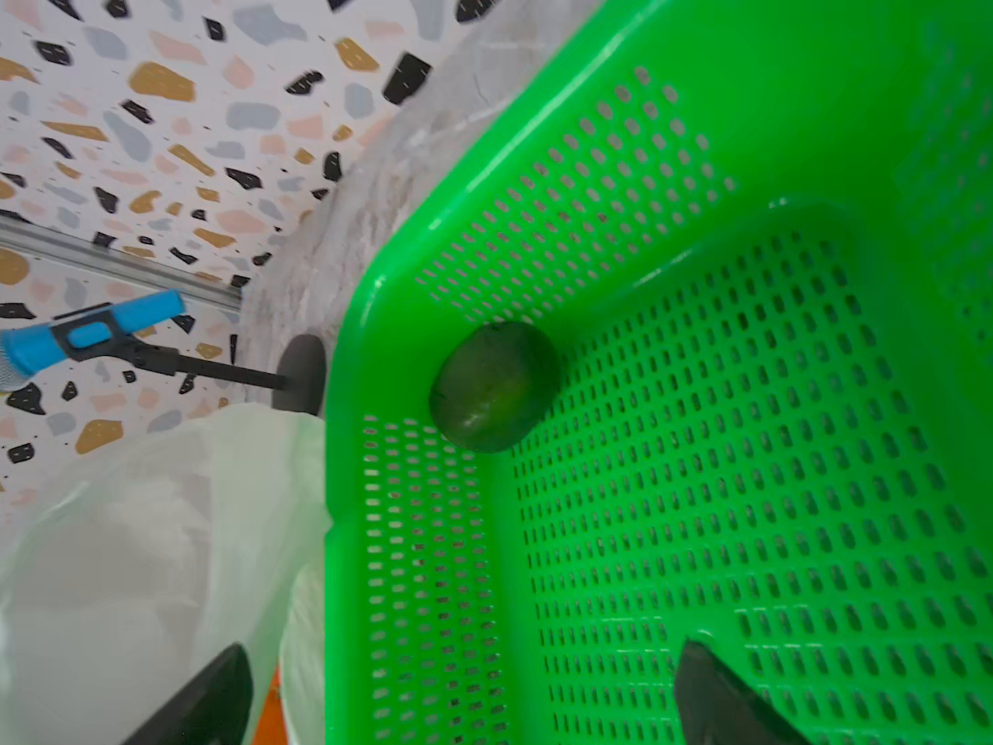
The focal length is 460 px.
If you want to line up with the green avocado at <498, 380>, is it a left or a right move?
Right
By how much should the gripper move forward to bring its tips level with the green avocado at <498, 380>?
14.5cm
